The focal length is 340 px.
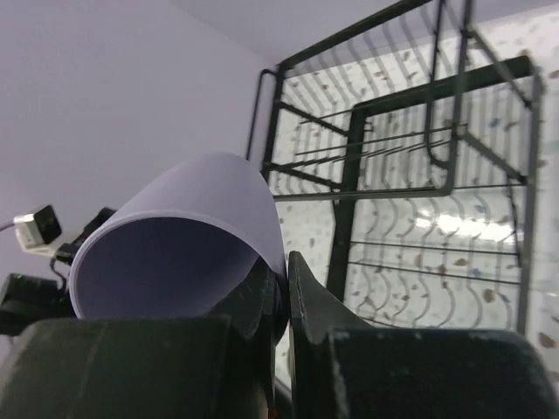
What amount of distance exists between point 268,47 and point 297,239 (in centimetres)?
48.3

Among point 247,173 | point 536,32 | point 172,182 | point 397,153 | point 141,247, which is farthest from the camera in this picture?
point 397,153

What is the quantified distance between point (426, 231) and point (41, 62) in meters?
0.75

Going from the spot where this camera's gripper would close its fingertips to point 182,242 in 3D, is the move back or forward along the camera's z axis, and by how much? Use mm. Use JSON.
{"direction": "forward", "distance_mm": 26}

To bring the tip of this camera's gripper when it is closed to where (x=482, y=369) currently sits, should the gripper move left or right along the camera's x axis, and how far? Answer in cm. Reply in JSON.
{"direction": "right", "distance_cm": 1.9}

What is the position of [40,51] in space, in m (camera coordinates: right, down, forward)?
(-0.456, -0.302, 0.630)

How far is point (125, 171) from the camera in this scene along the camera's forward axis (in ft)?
2.48

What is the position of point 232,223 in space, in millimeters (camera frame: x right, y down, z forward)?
(-17, 3, 109)

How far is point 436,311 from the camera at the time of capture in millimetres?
509

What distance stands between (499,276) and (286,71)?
407 mm

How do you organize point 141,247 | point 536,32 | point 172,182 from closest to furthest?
point 172,182 < point 141,247 < point 536,32

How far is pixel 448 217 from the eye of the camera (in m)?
0.52

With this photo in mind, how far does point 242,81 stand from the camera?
893 millimetres

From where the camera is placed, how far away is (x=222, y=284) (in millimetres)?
173

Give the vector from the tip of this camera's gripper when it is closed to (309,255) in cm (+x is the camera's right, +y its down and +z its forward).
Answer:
(5.1, 6.8, 58.4)

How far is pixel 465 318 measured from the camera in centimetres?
47.7

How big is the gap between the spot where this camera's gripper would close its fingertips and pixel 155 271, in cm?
5.9

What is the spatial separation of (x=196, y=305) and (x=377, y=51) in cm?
68.3

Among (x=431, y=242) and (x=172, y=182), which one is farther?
(x=431, y=242)

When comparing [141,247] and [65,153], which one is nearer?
[141,247]

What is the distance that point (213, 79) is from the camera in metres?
0.84

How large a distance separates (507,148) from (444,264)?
185 millimetres

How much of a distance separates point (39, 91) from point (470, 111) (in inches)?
29.90

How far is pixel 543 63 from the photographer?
0.46 m

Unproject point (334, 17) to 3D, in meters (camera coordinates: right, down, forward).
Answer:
(0.091, -0.378, 0.650)

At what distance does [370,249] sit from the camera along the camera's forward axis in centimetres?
61.8

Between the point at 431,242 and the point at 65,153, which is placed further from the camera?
the point at 65,153
